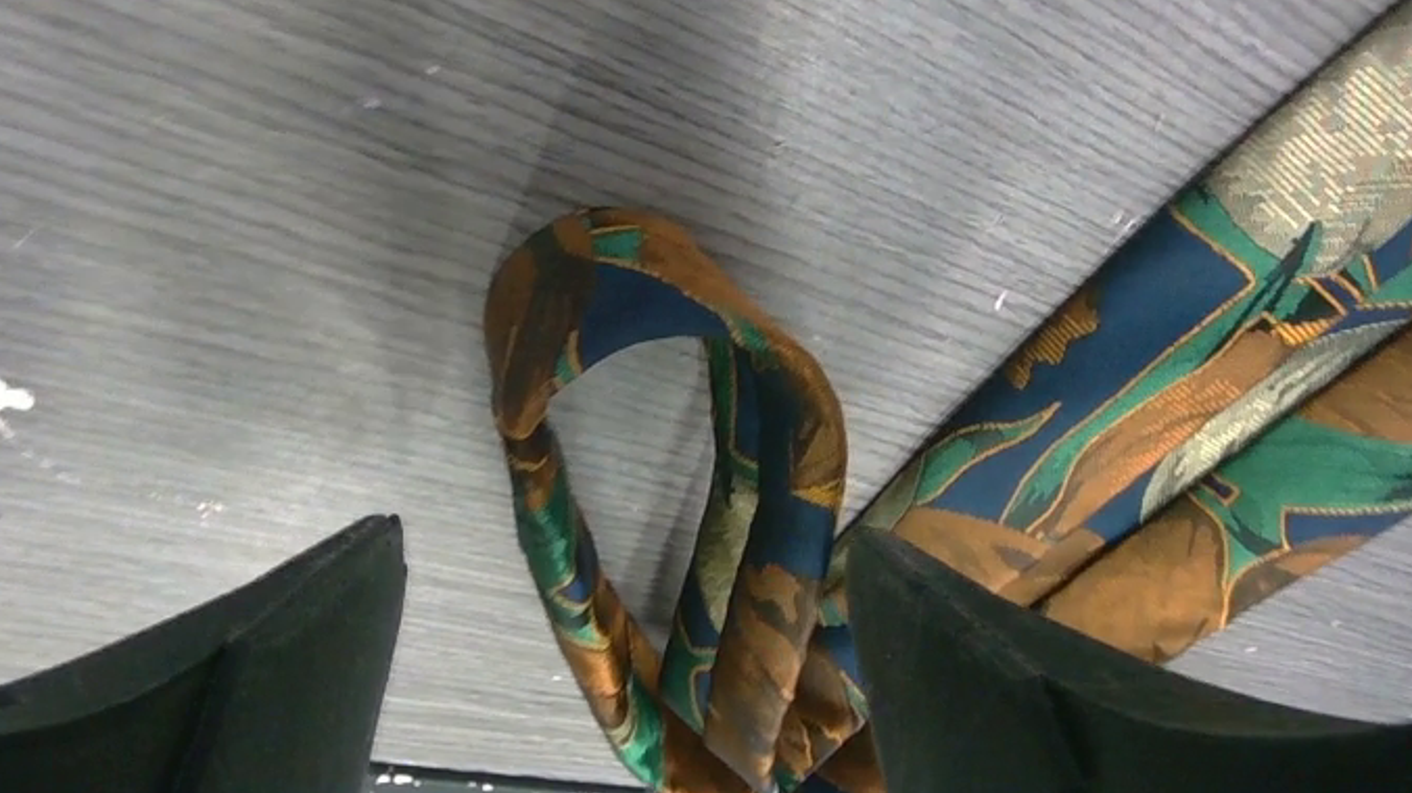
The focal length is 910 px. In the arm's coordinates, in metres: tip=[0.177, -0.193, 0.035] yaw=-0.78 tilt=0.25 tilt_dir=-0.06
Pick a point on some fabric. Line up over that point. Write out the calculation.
Fabric: at (1260, 391)
Going straight down, the gripper lands at: (598, 446)
Gap right in the picture ≈ 0.122 m
Gap up in the picture ≈ 0.009 m
Picture right, in the arm's axes = (cos(yaw), sin(yaw)) = (cos(-0.78), sin(-0.78)) = (0.711, -0.703)
Picture up, in the arm's axes = (-sin(yaw), cos(yaw)) = (0.703, 0.711)
Move = gap right · picture right + gap up · picture up = 0.122 · (0.711, -0.703) + 0.009 · (0.703, 0.711) = (0.093, -0.079) m
Target = tip + move = (0.177, -0.193) + (0.093, -0.079) = (0.270, -0.272) m
Length of the move = √(0.093² + (-0.079)²) = 0.122 m
Already lined up (within 0.02 m)? 0.122 ≥ 0.02, so no
